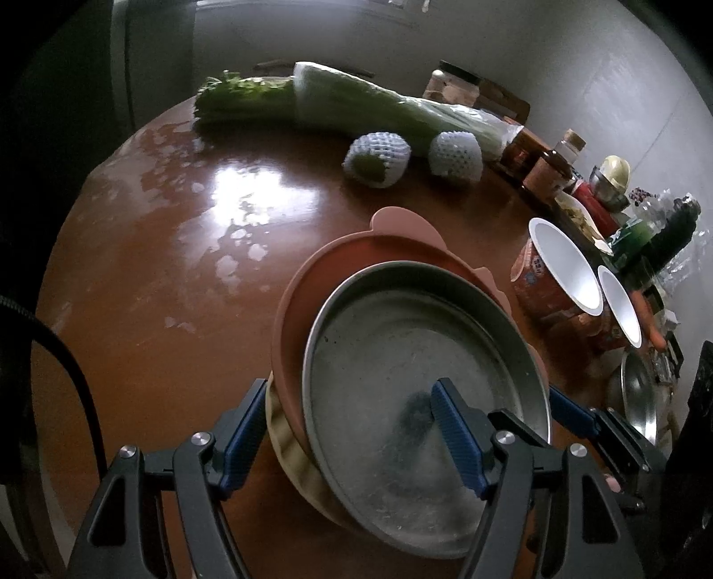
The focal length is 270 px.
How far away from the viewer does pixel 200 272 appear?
0.157 meters

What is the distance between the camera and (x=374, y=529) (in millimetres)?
63

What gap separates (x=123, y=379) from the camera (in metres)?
0.111

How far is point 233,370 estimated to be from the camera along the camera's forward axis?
0.135 metres

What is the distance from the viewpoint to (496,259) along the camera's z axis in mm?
242

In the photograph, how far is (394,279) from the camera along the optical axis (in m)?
0.128

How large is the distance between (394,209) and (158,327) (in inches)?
6.07

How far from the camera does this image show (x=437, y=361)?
0.433ft

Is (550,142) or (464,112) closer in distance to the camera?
(464,112)

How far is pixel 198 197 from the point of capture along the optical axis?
188 mm

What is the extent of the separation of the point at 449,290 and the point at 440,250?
0.024 meters

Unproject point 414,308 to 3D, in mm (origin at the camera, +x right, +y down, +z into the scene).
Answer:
(30, -1, 136)

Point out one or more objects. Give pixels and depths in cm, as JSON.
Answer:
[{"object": "round brown table", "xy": [133, 285], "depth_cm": 13.9}]

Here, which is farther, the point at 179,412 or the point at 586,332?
the point at 586,332

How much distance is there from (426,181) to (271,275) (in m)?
0.214

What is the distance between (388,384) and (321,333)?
3.8 cm

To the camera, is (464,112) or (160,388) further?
(464,112)

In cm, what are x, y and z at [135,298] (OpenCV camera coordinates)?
(-14.1, -0.8, 13.5)
